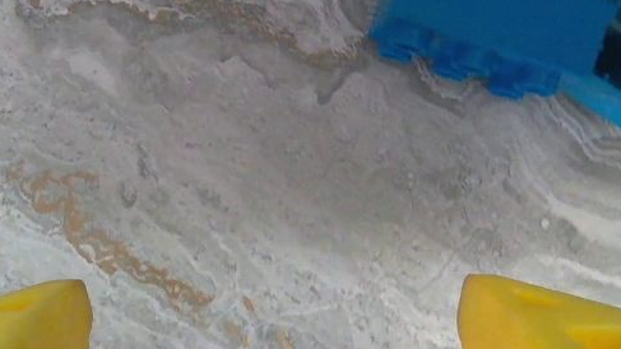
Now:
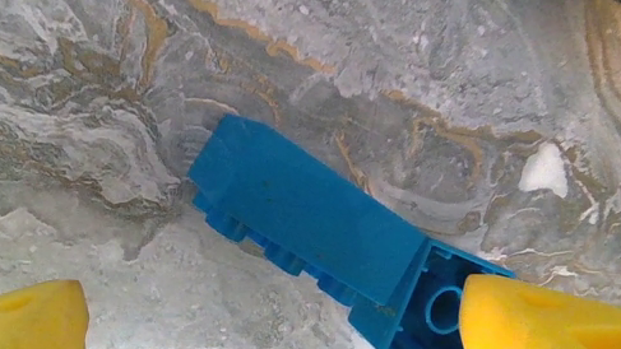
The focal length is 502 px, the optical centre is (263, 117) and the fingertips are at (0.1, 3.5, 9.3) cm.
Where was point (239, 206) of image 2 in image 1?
[410, 11]
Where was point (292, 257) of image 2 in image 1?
[481, 53]
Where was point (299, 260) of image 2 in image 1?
[487, 52]
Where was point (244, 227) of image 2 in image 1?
[422, 30]
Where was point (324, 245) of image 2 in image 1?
[509, 28]
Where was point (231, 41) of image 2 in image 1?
out of view
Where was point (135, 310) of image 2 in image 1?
[329, 149]
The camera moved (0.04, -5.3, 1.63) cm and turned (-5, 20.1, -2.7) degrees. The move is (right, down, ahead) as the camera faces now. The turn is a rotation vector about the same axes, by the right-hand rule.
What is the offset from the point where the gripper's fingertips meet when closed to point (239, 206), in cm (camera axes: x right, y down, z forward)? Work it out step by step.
Match in image 1: (410, 11)
Lens distortion: small
Without the rotation = (410, 11) rotated by (5, -20.1, 2.7) degrees = (237, -28)
Shift in y = -28 − 206 = -234 px
Pixels from centre = -28 − 117 = -145 px
Depth = (focal length × move down − pixels from centre × move ahead) / shift = (502 × (-5.3) − (-145) × 1.63) / (-234) = (-2660.6 − (-236.35)) / (-234) = -2424.25 / (-234) = 10.4 cm
Right of the camera = (x − centre x) × depth / focal length = (239 − 263) × 10.4 / 502 = -0.5 cm
Down from the camera = (y − centre y) × depth / focal length = (206 − 117) × 10.4 / 502 = 1.8 cm
From the fingertips = (right, down, depth) − fingertips = (-0.5, 1.8, 10.4) − (0.1, 3.5, 9.3) = (-0.6, -1.7, 1.1) cm
Would the fingertips close on that exact spot? no
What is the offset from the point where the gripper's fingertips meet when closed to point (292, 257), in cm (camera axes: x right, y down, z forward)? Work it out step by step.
Match in image 1: (481, 53)
Lens distortion: small
Without the rotation = (481, 53) rotated by (5, -20.1, 2.7) degrees = (298, 20)
Shift in y = 20 − 257 = -237 px
Pixels from centre = 20 − 117 = -97 px
Depth = (focal length × move down − pixels from centre × move ahead) / shift = (502 × (-5.3) − (-97) × 1.63) / (-237) = (-2660.6 − (-158.11)) / (-237) = -2502.49 / (-237) = 10.6 cm
Right of the camera = (x − centre x) × depth / focal length = (292 − 263) × 10.6 / 502 = 0.6 cm
Down from the camera = (y − centre y) × depth / focal length = (257 − 117) × 10.6 / 502 = 3.0 cm
From the fingertips = (right, down, depth) − fingertips = (0.6, 3.0, 10.6) − (0.1, 3.5, 9.3) = (0.5, -0.5, 1.3) cm
Would the fingertips close on that exact spot? maybe
